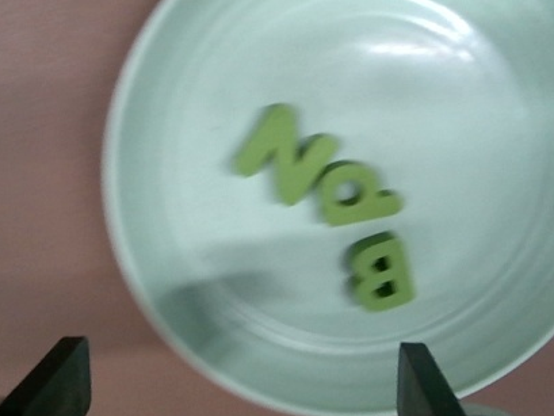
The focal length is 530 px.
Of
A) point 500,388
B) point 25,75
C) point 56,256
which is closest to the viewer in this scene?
point 25,75

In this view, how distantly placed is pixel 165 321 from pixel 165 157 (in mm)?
60

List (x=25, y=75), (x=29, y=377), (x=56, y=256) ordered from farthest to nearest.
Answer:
(x=56, y=256)
(x=25, y=75)
(x=29, y=377)

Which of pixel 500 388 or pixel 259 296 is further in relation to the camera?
pixel 500 388

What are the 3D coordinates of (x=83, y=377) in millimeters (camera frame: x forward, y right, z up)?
(150, -54, -47)

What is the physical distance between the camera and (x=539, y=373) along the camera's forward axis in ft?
0.838

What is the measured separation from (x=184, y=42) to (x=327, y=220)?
8.6cm

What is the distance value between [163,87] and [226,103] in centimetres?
2.6

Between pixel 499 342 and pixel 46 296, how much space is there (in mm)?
188

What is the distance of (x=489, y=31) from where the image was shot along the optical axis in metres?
0.197

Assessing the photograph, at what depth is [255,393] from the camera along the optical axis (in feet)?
0.684

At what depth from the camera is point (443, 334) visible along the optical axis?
230 mm

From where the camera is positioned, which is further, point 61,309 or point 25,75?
point 61,309

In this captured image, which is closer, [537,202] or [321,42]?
[321,42]

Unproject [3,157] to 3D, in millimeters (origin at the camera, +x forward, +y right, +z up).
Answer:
(199, -105, 19)

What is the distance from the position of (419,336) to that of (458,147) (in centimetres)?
8.3

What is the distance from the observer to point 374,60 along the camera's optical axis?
199mm

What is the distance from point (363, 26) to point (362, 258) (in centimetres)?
9.2

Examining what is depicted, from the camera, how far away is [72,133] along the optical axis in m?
0.199

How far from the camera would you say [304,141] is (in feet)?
0.672

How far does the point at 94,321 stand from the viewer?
0.729 ft

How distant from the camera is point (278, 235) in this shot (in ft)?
0.707

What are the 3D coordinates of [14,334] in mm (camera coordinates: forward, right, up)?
(220, -108, -52)
